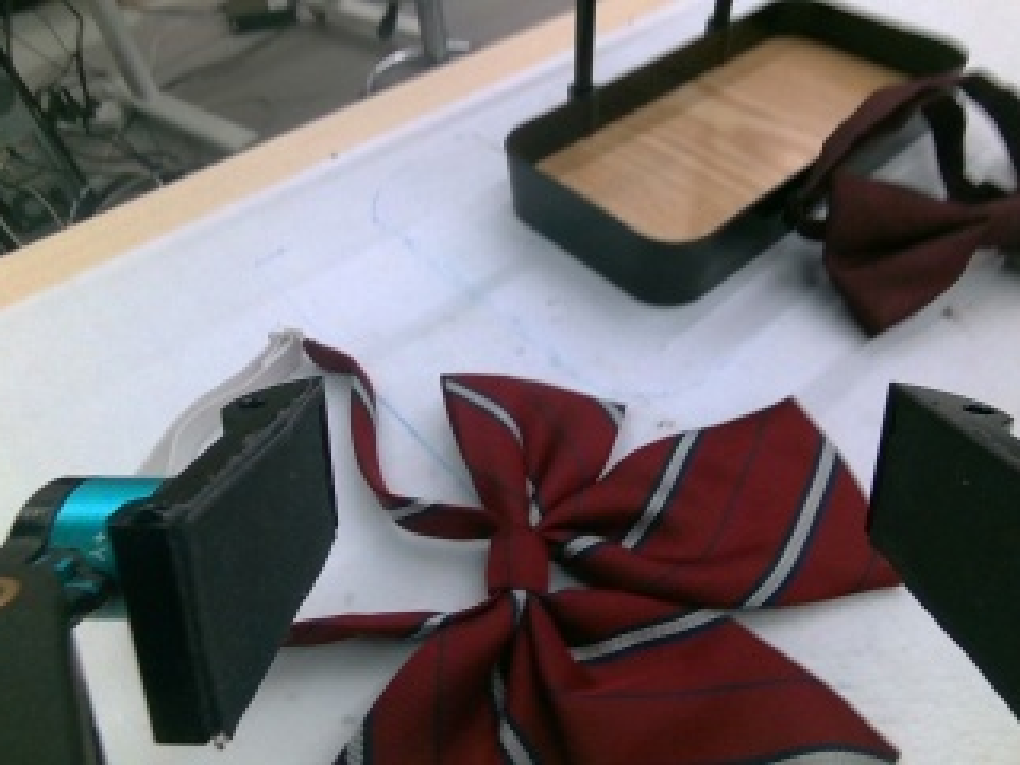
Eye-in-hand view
how wide would u say the knot at (521, 556) is
Measure in metres. Digits only.
0.016
